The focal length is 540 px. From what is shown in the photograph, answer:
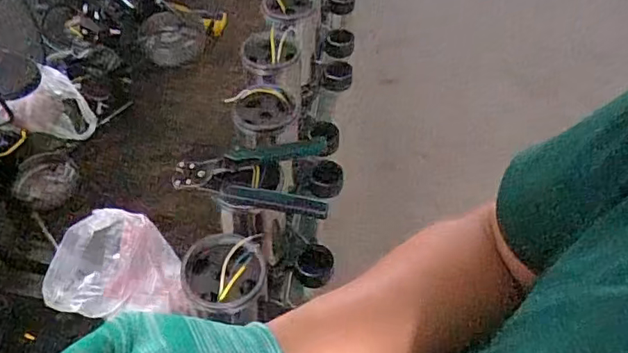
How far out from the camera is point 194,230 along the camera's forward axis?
86.3 cm

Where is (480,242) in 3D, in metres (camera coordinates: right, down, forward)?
(0.118, 0.048, 0.406)

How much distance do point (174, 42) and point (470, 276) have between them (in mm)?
858

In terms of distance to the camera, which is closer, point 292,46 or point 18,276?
point 18,276

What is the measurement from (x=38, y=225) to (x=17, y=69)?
235 millimetres

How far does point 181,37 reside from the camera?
1070 millimetres

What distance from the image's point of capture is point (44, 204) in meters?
0.805

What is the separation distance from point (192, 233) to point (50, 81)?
1.079 ft

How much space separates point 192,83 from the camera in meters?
0.985

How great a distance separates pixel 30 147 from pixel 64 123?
68 millimetres

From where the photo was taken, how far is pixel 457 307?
0.369m

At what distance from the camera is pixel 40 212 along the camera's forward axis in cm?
79.5

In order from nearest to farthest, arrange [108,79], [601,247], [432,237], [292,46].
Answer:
[601,247], [432,237], [292,46], [108,79]

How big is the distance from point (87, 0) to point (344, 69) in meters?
0.545

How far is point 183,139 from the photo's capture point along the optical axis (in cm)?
93.2

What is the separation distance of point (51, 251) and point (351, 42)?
67.8 cm

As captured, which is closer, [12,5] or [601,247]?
[601,247]

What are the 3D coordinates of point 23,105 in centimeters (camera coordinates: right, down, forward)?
(-44.7, -11.0, 78.6)

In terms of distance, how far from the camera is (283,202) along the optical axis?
606 millimetres

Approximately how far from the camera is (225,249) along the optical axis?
1.916 feet

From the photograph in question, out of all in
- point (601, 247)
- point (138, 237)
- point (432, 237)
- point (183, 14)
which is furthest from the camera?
point (183, 14)

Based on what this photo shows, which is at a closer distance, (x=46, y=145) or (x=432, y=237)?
(x=432, y=237)

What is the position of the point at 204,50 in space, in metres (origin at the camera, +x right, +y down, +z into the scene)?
(-0.222, -0.253, 1.066)
